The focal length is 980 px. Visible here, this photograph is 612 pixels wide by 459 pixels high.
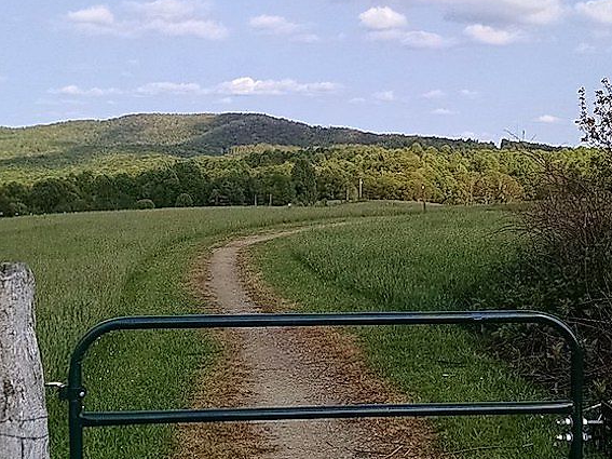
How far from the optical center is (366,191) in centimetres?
6872

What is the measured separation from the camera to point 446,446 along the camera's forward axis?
790cm

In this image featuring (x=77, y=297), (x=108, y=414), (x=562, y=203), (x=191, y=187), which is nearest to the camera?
(x=108, y=414)

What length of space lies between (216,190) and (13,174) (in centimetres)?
1589

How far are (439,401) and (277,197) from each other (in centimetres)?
5863

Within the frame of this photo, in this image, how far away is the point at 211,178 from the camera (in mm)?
70104

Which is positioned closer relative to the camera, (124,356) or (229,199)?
(124,356)

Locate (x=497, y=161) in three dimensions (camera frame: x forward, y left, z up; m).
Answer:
(33.15, -6.52, 2.32)

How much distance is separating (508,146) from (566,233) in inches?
144

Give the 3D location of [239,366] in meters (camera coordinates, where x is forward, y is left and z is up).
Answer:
(11.45, 0.78, -1.60)

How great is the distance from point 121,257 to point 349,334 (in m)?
13.0

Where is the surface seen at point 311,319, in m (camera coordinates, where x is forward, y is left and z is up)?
(3.95, -0.02, -0.36)

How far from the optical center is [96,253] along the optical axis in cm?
2651

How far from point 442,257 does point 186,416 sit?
49.9 feet

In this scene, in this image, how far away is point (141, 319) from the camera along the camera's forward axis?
401 centimetres

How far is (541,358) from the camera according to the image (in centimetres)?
1029

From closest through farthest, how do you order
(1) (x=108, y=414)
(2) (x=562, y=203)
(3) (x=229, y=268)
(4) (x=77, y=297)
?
1. (1) (x=108, y=414)
2. (2) (x=562, y=203)
3. (4) (x=77, y=297)
4. (3) (x=229, y=268)

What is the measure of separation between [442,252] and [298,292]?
3599 mm

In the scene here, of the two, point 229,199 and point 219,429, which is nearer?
point 219,429

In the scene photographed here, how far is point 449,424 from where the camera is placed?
8.53 meters

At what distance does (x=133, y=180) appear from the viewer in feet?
217

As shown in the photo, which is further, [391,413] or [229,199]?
[229,199]

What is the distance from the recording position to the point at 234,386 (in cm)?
1041
